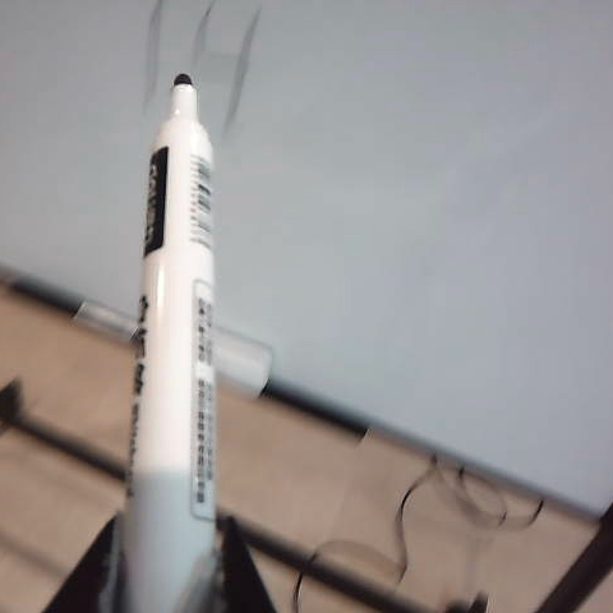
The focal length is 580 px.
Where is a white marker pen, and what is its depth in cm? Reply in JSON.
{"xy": [167, 530], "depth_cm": 8.6}
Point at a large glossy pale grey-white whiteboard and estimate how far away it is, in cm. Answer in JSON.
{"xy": [423, 156], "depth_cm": 57.0}
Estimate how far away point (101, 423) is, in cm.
162.5
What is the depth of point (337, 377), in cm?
74.9
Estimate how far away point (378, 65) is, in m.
0.55
